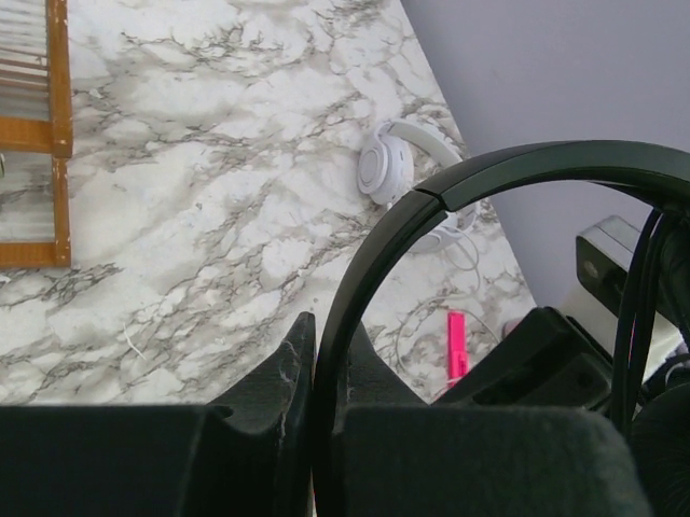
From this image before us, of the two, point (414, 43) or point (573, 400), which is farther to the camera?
point (414, 43)

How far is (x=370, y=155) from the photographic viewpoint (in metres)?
0.599

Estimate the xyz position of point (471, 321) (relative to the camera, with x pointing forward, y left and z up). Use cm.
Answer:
(67.0, -18.4, -9.1)

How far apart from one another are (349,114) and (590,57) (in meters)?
0.332

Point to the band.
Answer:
(497, 183)

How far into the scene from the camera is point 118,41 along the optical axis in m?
0.506

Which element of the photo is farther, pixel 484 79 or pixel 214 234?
pixel 484 79

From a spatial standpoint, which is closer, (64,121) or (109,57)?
(64,121)

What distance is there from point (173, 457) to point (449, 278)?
65.8 centimetres

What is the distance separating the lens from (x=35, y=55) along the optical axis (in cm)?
45.4

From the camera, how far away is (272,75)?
23.63 inches

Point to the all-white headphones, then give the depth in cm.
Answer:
(400, 172), 57.4 cm

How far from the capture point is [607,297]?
0.784ft

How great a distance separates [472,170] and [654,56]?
63.3cm

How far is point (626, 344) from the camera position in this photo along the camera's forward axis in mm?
153

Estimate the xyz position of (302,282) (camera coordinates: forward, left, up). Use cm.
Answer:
(54.5, 4.9, -2.8)

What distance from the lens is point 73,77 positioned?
0.473 metres

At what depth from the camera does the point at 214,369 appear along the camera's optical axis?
46.9 centimetres

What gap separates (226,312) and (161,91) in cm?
25.6
